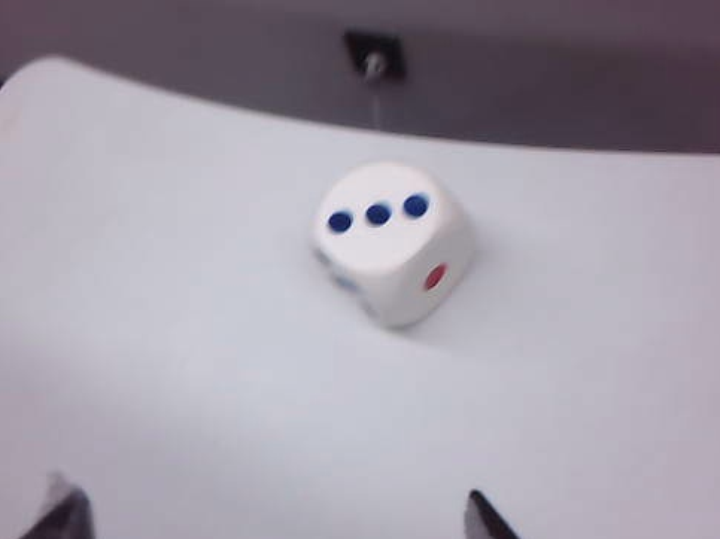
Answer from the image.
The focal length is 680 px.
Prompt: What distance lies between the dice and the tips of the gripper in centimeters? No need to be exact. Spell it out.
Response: Thirty-two centimetres.

